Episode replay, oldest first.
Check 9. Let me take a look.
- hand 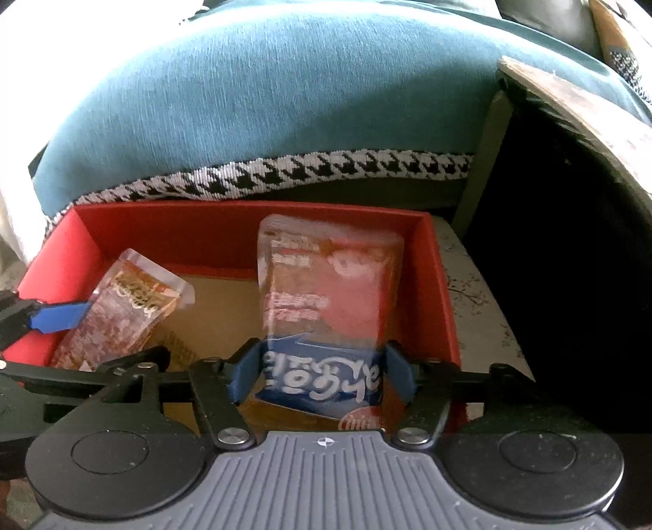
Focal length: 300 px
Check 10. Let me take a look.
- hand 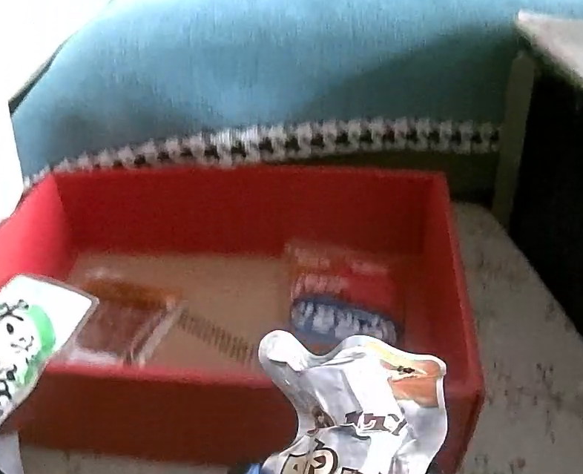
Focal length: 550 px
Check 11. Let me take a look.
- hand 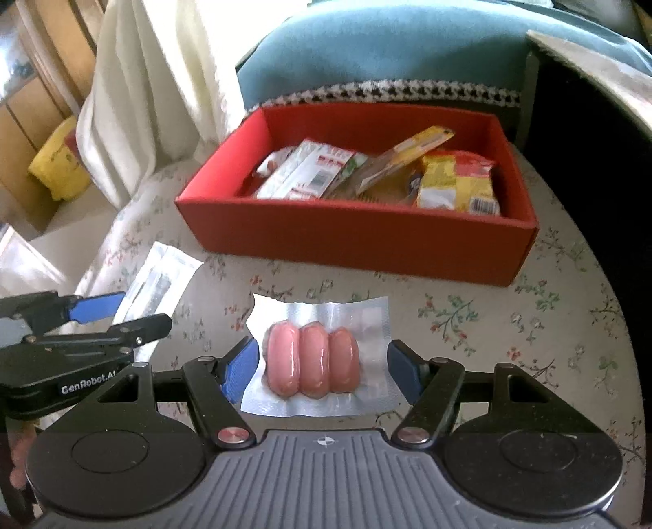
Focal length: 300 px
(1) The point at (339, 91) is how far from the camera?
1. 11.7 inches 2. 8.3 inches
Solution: 1
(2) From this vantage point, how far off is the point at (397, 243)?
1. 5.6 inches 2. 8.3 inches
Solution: 2
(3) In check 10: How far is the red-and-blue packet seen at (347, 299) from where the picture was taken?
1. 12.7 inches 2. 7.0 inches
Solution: 1
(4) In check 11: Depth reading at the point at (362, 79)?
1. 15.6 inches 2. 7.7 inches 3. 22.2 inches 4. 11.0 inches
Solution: 4
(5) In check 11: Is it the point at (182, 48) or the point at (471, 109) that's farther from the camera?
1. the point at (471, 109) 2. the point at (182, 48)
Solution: 1
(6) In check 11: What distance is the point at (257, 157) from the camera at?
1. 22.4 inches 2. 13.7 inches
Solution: 2
